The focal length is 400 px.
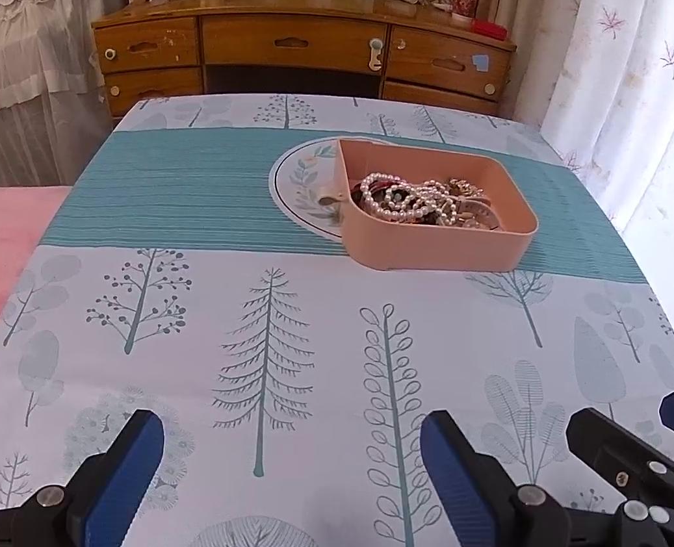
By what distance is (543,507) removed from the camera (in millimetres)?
63

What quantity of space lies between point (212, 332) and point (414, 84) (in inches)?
37.90

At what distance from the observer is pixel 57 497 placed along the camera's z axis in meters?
0.06

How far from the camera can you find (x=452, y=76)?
0.96m

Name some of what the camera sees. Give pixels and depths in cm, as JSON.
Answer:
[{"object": "wooden desk", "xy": [304, 49], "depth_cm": 93.8}]

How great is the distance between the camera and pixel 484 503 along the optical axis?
6.7 centimetres

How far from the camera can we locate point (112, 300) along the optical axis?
27.8 centimetres

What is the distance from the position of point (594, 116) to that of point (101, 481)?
35.18 inches

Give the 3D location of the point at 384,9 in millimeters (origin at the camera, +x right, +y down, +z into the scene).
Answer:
(154, -752, 956)

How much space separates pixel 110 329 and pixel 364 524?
0.22 metres

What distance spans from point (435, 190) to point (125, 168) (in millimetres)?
340

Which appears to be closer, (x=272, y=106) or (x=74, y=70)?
(x=272, y=106)

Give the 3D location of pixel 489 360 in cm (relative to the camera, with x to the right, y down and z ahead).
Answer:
(11.5, 6.2, 27.9)

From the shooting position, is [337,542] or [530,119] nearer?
[337,542]

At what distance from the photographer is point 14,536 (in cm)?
4.5

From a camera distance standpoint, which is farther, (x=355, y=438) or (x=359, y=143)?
(x=359, y=143)

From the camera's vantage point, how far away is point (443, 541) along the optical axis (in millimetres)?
188

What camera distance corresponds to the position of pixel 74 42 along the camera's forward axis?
881 mm
